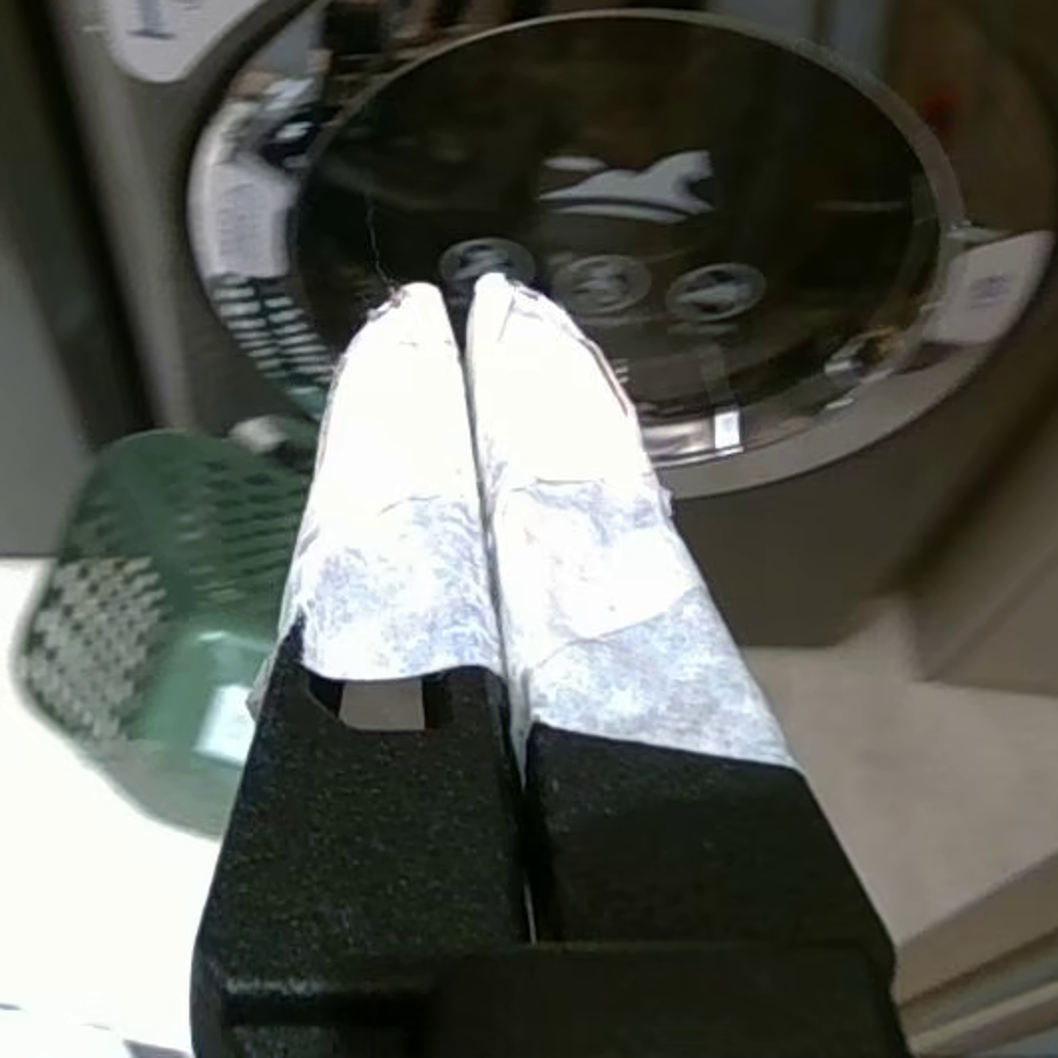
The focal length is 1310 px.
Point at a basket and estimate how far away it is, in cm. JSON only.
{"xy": [162, 594], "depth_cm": 120.3}
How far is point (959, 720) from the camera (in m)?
1.247
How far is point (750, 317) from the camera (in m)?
0.876
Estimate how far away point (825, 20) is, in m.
0.656
